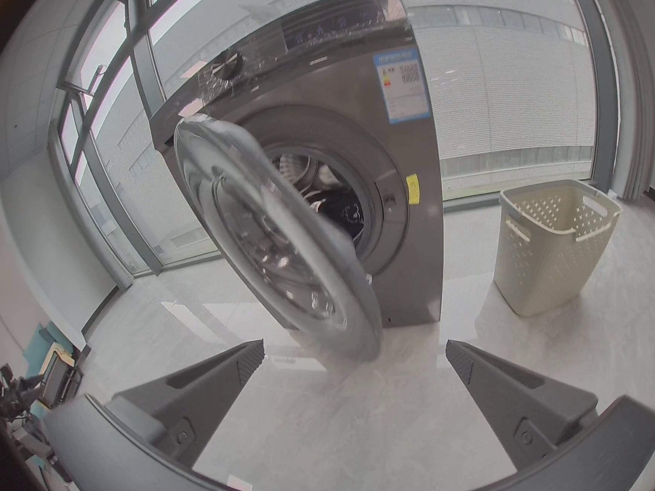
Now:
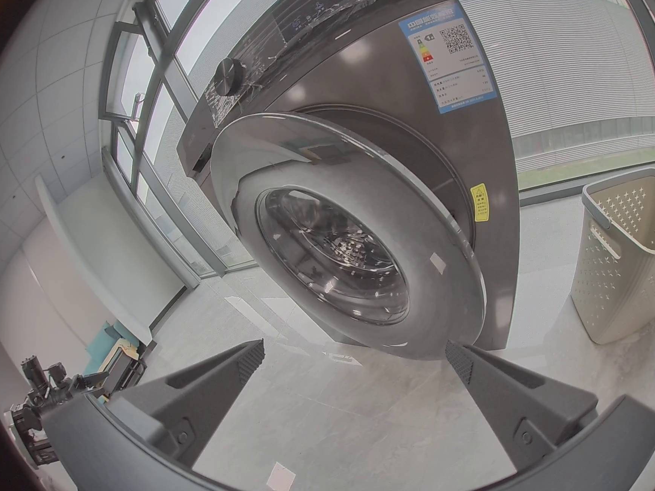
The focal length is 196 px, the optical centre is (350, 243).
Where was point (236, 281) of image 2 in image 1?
[174, 279]
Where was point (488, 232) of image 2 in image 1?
[418, 213]
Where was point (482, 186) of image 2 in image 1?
[414, 175]
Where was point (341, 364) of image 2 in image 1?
[291, 350]
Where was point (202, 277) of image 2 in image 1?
[135, 276]
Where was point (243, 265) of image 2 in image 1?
[181, 262]
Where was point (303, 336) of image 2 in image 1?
[250, 328]
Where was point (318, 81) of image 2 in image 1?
[305, 85]
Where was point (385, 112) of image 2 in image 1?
[350, 117]
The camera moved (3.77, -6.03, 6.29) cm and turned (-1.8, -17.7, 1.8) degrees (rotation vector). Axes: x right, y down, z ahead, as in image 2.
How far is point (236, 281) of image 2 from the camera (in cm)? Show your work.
Same point in image 1: (174, 279)
Lens distortion: too large to triangulate
Depth ≈ 193.7 cm
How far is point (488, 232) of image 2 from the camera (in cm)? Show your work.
Same point in image 1: (418, 213)
Lens distortion: too large to triangulate
Depth ≈ 24.4 cm
